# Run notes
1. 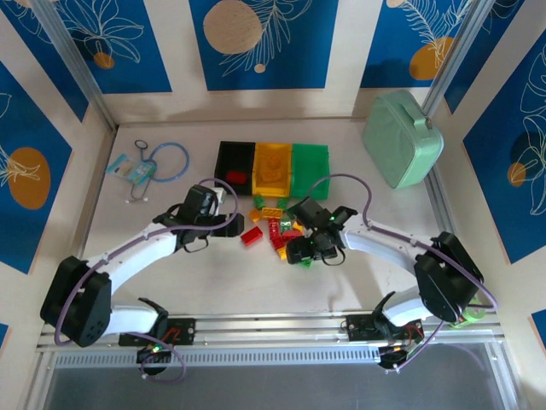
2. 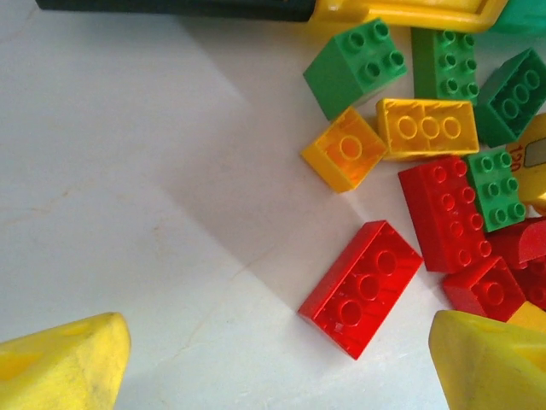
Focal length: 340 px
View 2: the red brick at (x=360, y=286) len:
0.06 m.
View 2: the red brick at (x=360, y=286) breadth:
0.04 m.
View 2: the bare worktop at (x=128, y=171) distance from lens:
0.16 m.
